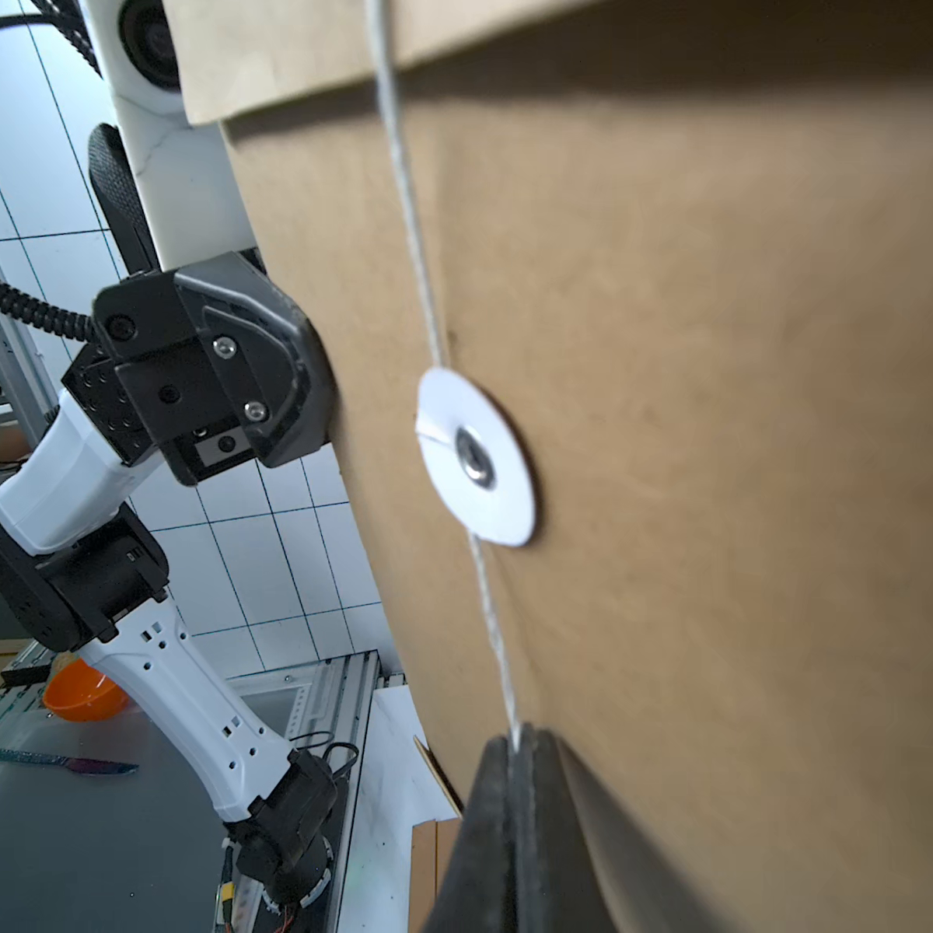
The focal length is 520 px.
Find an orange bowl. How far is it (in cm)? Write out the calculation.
Pixel: (83, 697)
Edges: (52, 676), (111, 715)
Size in the image = sqrt((111 - 52)^2 + (715 - 676)^2) = 71 px
True size: about 10.1 cm
Distance = focal length * true size / size in the image = 520 * 10.1 / 71 = 74.0 cm
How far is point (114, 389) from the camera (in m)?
0.272
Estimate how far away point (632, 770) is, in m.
0.081
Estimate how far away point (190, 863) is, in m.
0.573
